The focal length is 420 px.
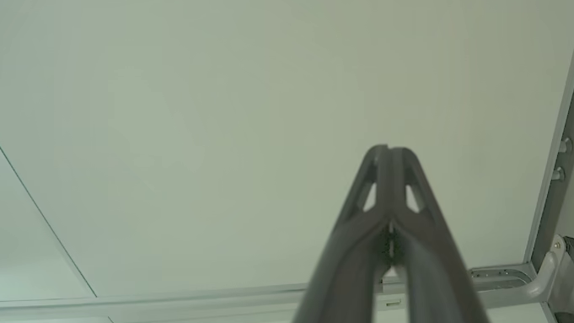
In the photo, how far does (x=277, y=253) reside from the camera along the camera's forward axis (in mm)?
1098

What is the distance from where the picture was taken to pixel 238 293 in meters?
1.17

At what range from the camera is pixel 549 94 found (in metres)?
0.75

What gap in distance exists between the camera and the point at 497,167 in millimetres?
877

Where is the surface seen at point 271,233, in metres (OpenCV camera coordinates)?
(-0.032, 0.174, 1.058)

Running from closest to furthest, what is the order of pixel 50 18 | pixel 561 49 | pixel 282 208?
pixel 561 49, pixel 50 18, pixel 282 208

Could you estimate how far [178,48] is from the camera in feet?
2.60

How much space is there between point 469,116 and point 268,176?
0.46 m

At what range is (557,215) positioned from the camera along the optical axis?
970 mm

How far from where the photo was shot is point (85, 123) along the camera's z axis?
0.91m

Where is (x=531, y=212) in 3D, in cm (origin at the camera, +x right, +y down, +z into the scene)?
(60.1, 13.2, 94.5)

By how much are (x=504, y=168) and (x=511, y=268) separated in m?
0.35

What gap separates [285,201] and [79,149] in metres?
0.44

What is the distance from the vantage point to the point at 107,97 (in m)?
0.87

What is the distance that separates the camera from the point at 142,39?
790mm

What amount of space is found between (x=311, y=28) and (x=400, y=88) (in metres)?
0.21

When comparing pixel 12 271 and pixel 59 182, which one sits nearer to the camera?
pixel 59 182

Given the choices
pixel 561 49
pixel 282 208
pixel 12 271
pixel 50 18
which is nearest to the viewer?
pixel 561 49

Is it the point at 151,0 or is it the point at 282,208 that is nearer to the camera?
the point at 151,0

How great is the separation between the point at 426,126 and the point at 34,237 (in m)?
0.96

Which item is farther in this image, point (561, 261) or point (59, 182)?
point (59, 182)

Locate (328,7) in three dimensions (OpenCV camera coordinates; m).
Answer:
(0.070, -0.271, 0.713)

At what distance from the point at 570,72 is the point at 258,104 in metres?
0.63
